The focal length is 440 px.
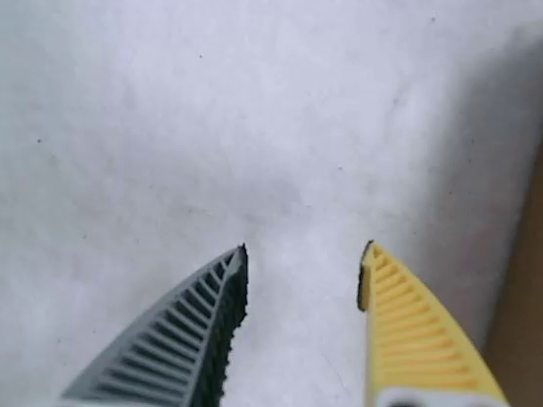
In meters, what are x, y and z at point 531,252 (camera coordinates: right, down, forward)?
(0.080, 0.015, 0.136)

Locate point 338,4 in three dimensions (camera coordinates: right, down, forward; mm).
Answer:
(23, -69, 152)

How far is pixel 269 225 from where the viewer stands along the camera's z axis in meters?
0.154

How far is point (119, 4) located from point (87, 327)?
113mm

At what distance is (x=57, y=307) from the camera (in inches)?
6.18

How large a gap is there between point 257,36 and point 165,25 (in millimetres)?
32

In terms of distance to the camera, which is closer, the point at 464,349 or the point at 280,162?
the point at 464,349

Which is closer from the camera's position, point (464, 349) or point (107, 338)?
point (464, 349)

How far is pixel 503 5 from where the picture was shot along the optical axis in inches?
5.90

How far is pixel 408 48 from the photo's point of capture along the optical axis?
0.497ft

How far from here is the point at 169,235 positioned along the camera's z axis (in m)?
0.155

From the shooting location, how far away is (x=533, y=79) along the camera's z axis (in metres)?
0.149

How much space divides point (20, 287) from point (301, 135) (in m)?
0.111

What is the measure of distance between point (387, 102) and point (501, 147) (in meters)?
0.041

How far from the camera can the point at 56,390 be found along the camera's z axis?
157mm

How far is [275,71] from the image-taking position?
0.153 meters

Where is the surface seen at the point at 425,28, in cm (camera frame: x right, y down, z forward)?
(5.3, -6.0, 15.1)

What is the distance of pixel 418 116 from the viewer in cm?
15.1

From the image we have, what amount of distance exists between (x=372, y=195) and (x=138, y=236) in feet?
0.269
